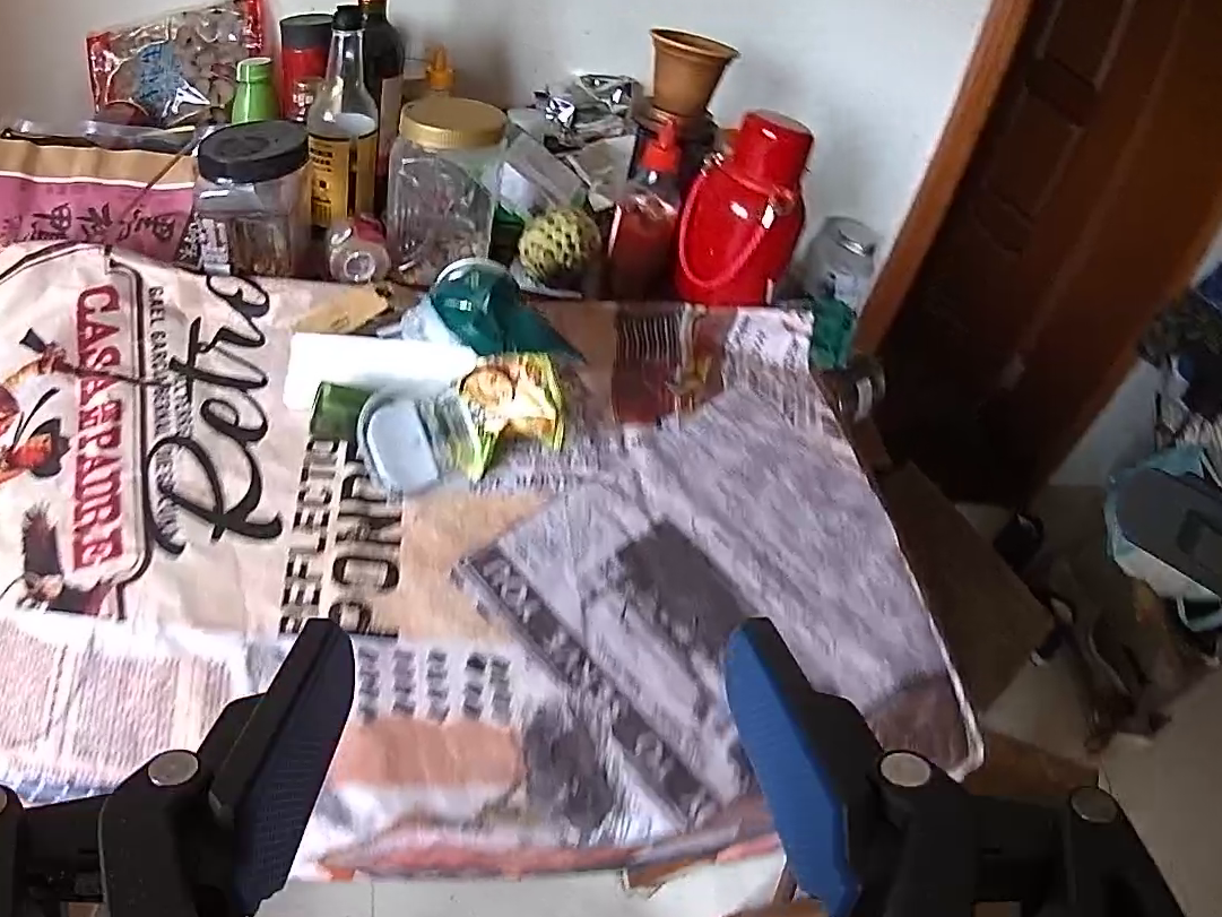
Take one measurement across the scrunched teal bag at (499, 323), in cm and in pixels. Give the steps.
True size ~ 4.7 cm
Edges: (470, 349), (526, 301)
Size in pixels = sqrt((526 - 470)**2 + (349 - 301)**2) = 74 px
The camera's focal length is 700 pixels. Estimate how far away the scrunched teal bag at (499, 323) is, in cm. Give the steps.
Distance from the camera = focal length * true size / size in pixels = 700 * 4.7 / 74 = 44.5 cm
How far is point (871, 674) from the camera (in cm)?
38.8
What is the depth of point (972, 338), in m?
1.635
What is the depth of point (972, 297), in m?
1.604
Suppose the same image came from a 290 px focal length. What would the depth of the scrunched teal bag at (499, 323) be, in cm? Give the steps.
Distance from the camera = focal length * true size / size in pixels = 290 * 4.7 / 74 = 18.4 cm
